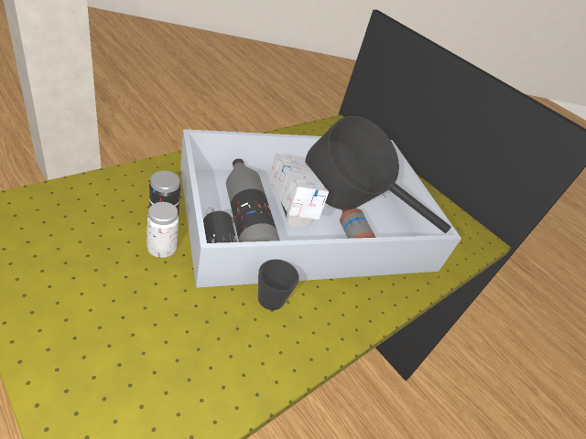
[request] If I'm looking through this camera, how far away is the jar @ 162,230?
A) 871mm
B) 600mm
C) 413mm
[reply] A
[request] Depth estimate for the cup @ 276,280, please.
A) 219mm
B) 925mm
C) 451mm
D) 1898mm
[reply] B
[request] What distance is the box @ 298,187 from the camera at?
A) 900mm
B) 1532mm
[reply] A
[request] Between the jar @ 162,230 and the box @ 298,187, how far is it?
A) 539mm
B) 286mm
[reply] B
